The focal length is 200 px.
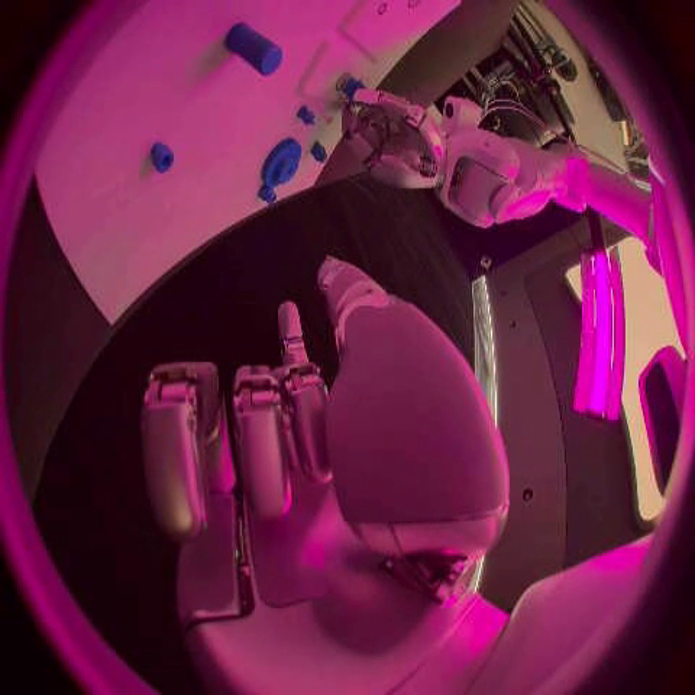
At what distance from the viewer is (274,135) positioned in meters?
0.160

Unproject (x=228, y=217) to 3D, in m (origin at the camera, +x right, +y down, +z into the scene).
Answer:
(-0.152, -0.137, 0.211)

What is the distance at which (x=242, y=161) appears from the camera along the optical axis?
15.5 cm

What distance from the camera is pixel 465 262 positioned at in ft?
6.681

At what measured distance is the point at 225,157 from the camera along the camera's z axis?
130 millimetres

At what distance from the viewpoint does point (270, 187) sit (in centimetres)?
22.0

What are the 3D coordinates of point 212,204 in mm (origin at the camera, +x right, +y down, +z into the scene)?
(-145, -126, 166)

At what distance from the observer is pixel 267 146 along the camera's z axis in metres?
0.167

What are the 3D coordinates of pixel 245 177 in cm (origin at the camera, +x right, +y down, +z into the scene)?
(-11.4, -15.9, 17.9)

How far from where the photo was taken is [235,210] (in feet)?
0.698

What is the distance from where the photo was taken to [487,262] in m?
1.933

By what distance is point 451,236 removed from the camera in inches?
77.92
